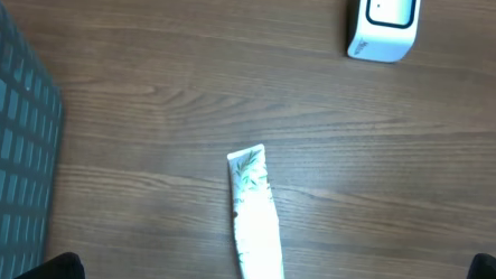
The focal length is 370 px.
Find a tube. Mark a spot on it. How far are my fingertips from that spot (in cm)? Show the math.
Where the fingertips would meet: pixel (266, 274), depth ~ 9.5 cm
Tube: pixel (256, 226), depth ~ 44.5 cm
Forward = object depth - fingertip depth = 44.5 - 9.5 = 35.0 cm
Right of the fingertips ~ -1.5 cm
Down from the fingertips ~ 6.5 cm
Straight-line distance = sqrt(forward**2 + right**2 + down**2) = sqrt(35.0**2 + (-1.5)**2 + 6.5**2) = 35.6 cm
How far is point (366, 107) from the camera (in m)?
0.553
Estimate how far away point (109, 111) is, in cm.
50.0
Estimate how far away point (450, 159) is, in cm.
55.3
